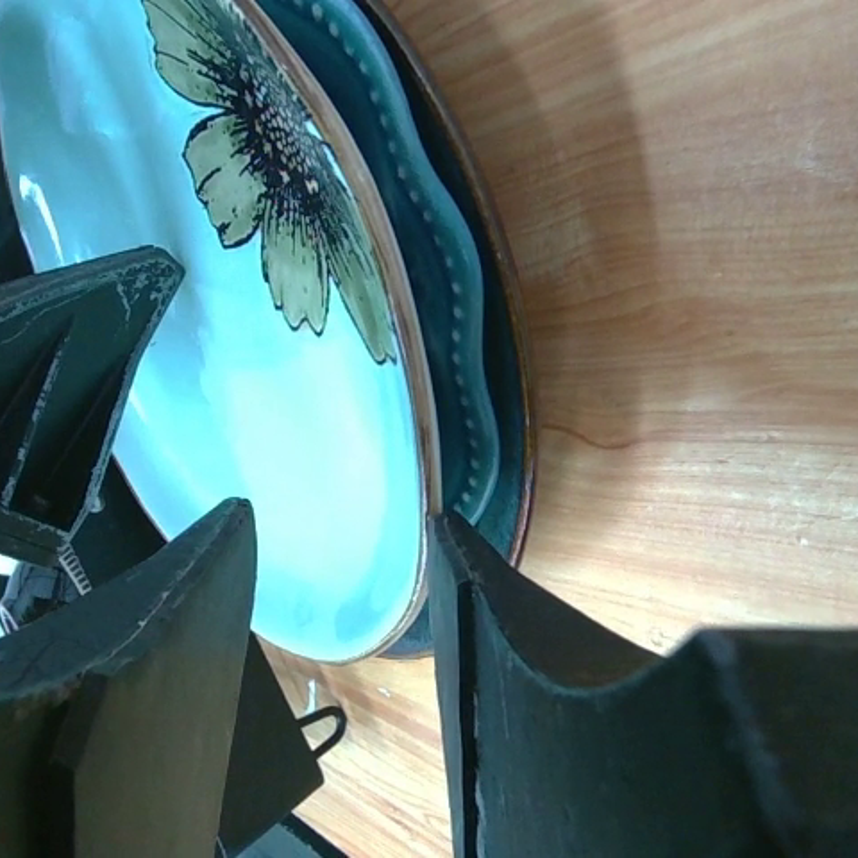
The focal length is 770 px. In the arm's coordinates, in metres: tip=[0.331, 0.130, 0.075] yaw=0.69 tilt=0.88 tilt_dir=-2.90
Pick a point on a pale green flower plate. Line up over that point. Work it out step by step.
Pale green flower plate: pixel (179, 151)
Spot straight below the gripper: (532, 410)
Gap right in the image ≈ -0.092 m
Gap up in the image ≈ 0.052 m
Image right, in the arm's axes = (cos(yaw), sin(yaw)) = (cos(0.69), sin(0.69)) = (0.771, 0.637)
Image up, in the arm's axes = (-sin(yaw), cos(yaw)) = (-0.637, 0.771)
Move = gap right × image right + gap up × image up = -0.092 × (0.771, 0.637) + 0.052 × (-0.637, 0.771) = (-0.104, -0.019) m
New position = tip + move = (0.331, 0.130) + (-0.104, -0.019) = (0.227, 0.111) m
Length of the move = √((-0.104)² + (-0.019)²) = 0.106 m
Lined up already (within 0.02 m)? 0.106 ≥ 0.02, so no
